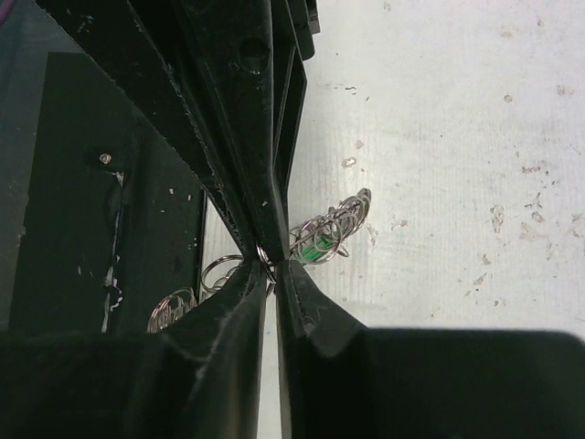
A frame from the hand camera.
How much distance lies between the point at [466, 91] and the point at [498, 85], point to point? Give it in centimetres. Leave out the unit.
2.8

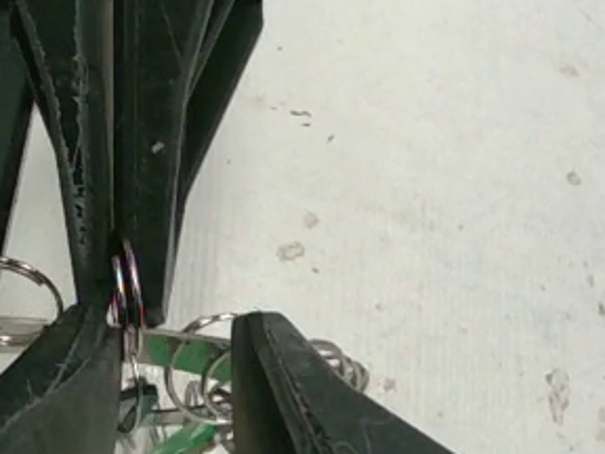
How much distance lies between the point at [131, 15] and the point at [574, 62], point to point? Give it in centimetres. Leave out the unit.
35.3

